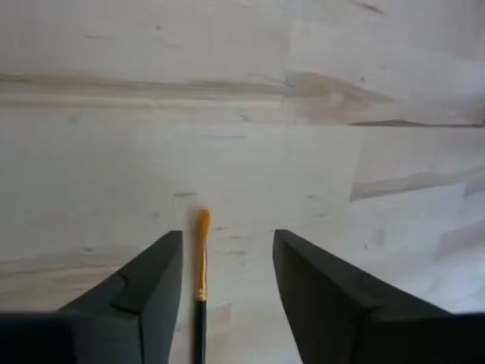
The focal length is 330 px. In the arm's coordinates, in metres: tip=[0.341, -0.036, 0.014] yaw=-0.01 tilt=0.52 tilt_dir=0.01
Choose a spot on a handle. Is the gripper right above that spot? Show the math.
Handle: pixel (200, 324)
Where the gripper would land: (189, 211)
Gap right in the image: about 0.004 m
Gap up in the image: about -0.058 m
Image right, in the arm's axes = (cos(yaw), sin(yaw)) = (cos(-0.01), sin(-0.01)) = (1.000, -0.010)
Image up, in the arm's axes = (-sin(yaw), cos(yaw)) = (0.010, 1.000)
Move = gap right * image right + gap up * image up = 0.004 * (1.000, -0.010) + (-0.058) * (0.010, 1.000) = (0.003, -0.058) m
New position = tip + move = (0.341, -0.036) + (0.003, -0.058) = (0.344, -0.094) m
Length of the move = sqrt(0.003^2 + (-0.058)^2) = 0.058 m
Lined up (within 0.02 m)? 0.058 >= 0.02, so no
